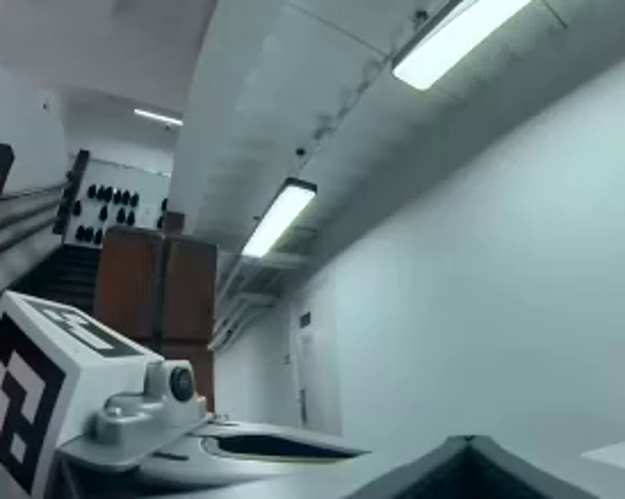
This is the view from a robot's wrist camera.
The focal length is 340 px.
Input: Less than 3.1 ft between the lens and the spot at (x=338, y=99)? Return a boolean.
Output: False
Input: I want to know how far the spot at (x=313, y=279) is from the camera.
Output: 11.3 ft
Input: how far away is the spot at (x=402, y=299) from the camera in this shot
Output: 6.9 ft
Input: Estimate depth: the spot at (x=468, y=10).
Output: 3.3 ft
Input: What distance is the spot at (x=523, y=295) from the camera at?
Output: 4.2 ft
